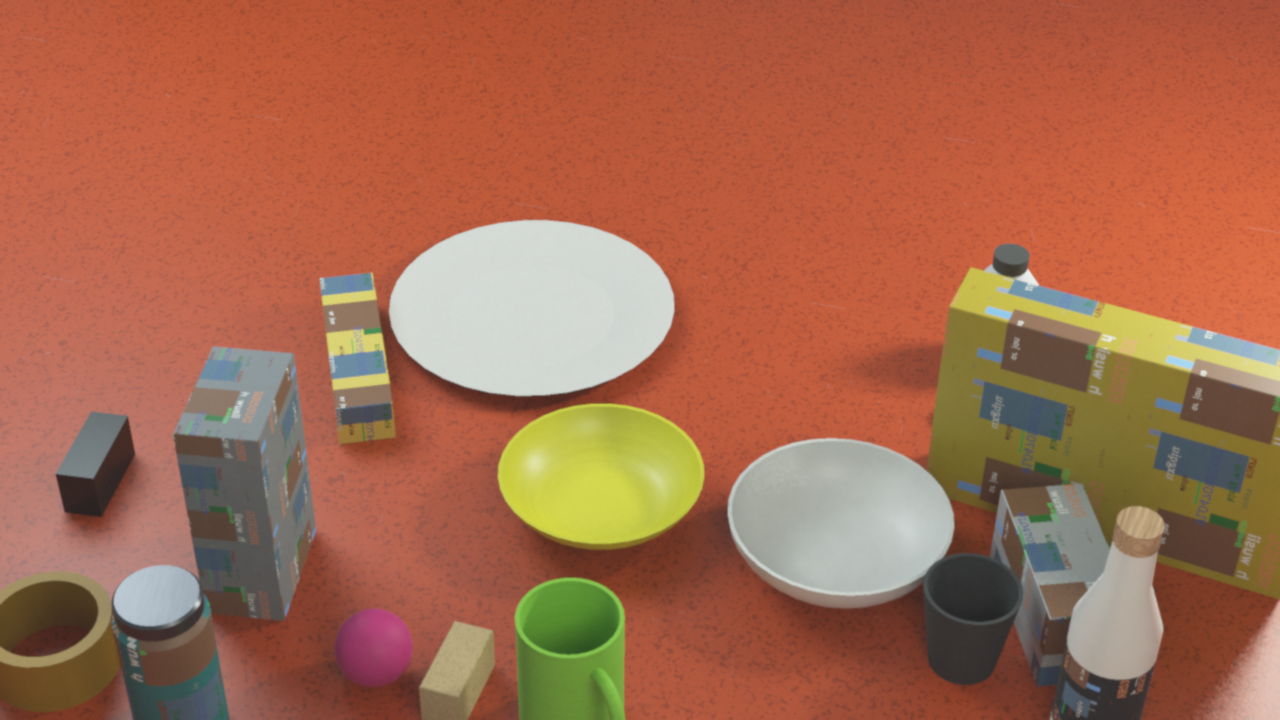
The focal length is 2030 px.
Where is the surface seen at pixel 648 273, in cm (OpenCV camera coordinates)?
(0.8, -7.9, 185.7)

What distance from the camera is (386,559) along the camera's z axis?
5.217 ft

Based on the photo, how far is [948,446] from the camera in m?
1.617

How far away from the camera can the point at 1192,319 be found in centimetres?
183.6

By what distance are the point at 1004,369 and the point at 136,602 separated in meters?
0.662

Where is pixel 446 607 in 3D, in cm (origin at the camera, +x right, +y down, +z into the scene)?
(-14.8, 18.9, 155.1)

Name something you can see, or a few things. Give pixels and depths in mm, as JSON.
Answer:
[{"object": "cup", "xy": [968, 600], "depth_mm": 1513}, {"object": "jar", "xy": [168, 646], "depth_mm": 1357}]

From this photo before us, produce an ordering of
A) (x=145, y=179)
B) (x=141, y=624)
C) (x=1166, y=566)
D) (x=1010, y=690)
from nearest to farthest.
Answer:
(x=141, y=624) → (x=1010, y=690) → (x=1166, y=566) → (x=145, y=179)

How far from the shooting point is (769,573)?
1516 mm

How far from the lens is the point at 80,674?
145.8 centimetres

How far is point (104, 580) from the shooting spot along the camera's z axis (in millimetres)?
1569

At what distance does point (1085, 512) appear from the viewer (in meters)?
1.534

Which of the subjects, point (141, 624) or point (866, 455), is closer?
point (141, 624)

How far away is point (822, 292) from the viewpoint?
1.861 meters

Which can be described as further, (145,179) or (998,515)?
(145,179)

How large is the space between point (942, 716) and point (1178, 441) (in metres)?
0.274

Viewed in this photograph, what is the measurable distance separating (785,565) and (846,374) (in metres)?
0.248

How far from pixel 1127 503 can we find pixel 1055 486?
6.4cm
